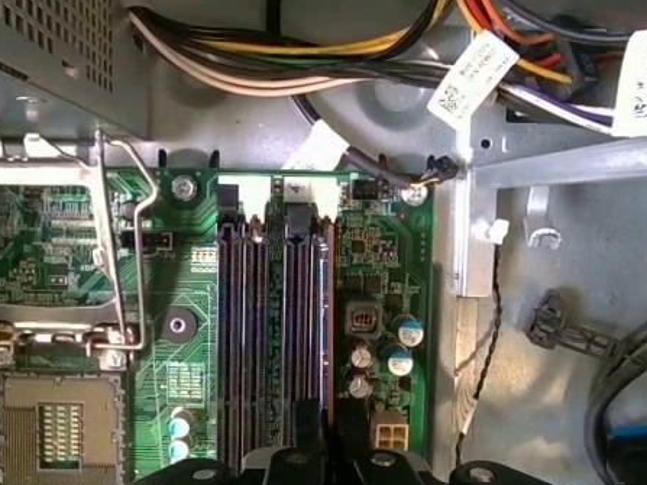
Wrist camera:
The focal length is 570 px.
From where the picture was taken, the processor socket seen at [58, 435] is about one hundred seventy-eight millimetres away.
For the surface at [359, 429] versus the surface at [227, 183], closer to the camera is the surface at [359, 429].
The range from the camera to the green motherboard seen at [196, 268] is one hundred seventy-nine millimetres.
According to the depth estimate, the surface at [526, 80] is one hundred sixty-nine millimetres from the camera.
